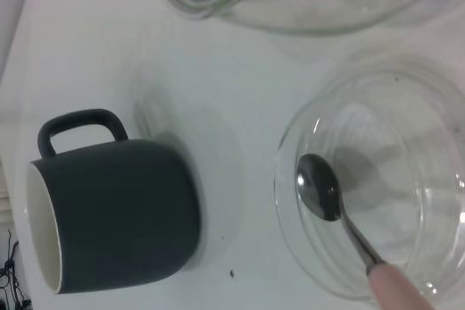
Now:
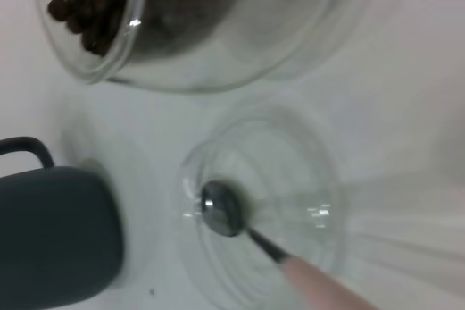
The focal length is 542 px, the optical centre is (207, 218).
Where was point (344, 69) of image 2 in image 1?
out of view
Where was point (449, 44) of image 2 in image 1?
out of view
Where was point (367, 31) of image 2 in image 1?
out of view
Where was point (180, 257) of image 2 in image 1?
[268, 236]
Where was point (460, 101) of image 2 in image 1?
out of view
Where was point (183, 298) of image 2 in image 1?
[269, 281]
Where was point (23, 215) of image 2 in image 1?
[100, 189]
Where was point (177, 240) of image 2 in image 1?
[265, 218]
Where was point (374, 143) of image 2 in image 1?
out of view
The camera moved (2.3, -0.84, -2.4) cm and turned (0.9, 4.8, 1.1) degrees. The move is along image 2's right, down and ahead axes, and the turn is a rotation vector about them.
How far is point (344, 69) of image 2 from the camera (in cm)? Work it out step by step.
Same point in image 1: out of view, so can't triangulate
Estimated depth ≈ 18.5 cm
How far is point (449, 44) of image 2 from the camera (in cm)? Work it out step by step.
Same point in image 1: out of view, so can't triangulate
Estimated depth ≈ 15.4 cm
